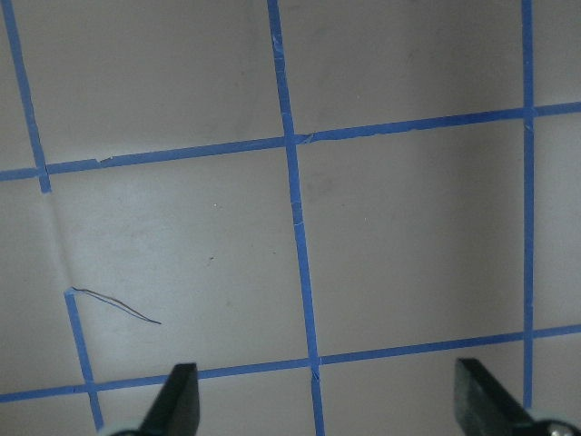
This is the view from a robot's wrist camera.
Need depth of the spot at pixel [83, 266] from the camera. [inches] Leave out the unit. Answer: 17
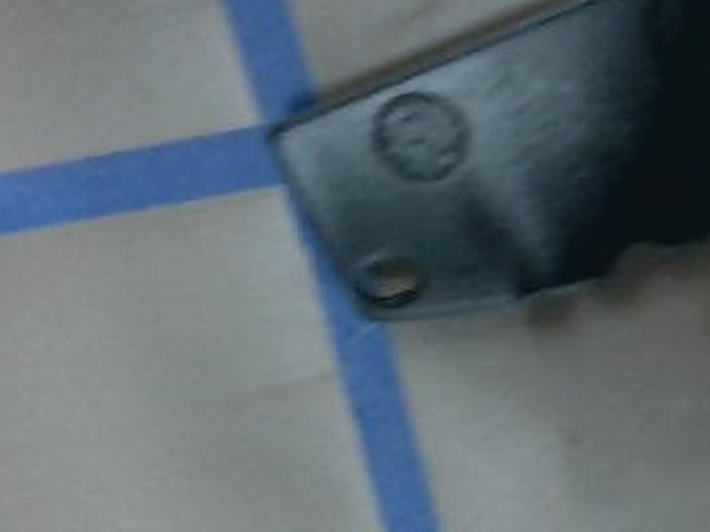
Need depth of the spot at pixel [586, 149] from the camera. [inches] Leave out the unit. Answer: 7
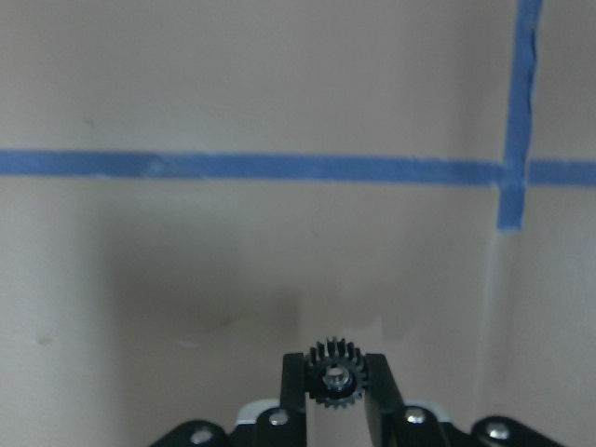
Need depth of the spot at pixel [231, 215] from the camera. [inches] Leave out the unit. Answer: 8
